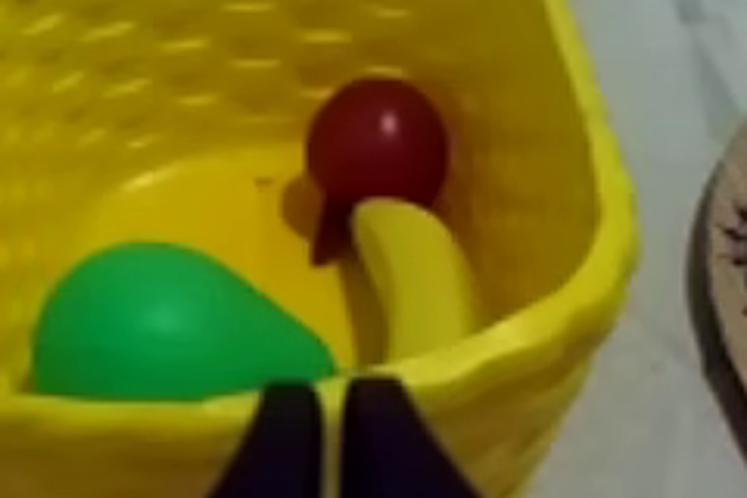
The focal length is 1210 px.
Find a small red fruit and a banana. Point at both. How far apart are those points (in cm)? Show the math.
Small red fruit: pixel (378, 138), depth: about 39.3 cm
Banana: pixel (415, 278), depth: about 35.0 cm
Gap in the image plane: about 4.2 cm
Depth gap = 39.3 - 35.0 = 4.3 cm
Distance = sqrt(gap in the image plane^2 + depth gap^2) = sqrt(4.2^2 + 4.3^2) = 6.0 cm
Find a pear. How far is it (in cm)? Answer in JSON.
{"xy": [157, 325], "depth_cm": 30.5}
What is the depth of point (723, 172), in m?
0.389
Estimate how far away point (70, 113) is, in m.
0.414
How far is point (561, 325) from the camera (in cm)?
22.4
